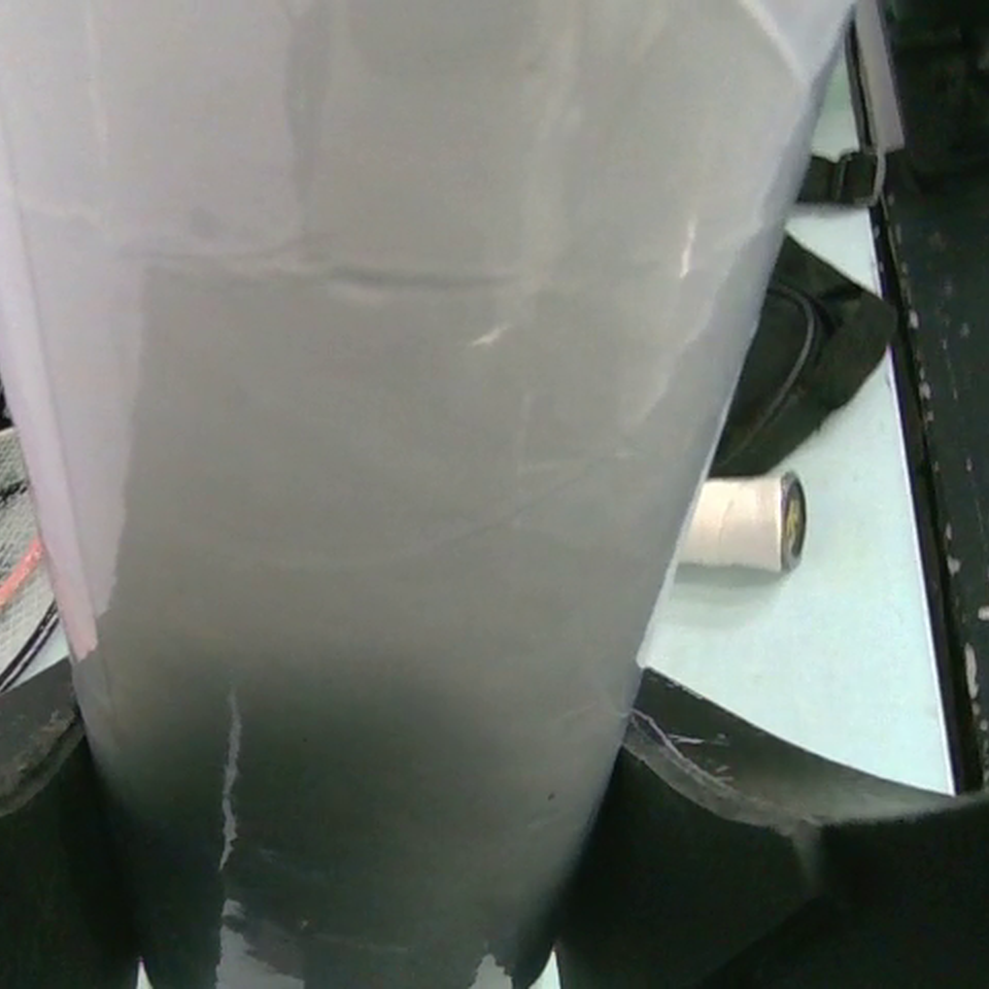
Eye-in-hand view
How far do the arm's fingertips sit from the tube at 382,225 (centimeters)? Return JSON.
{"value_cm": 11}
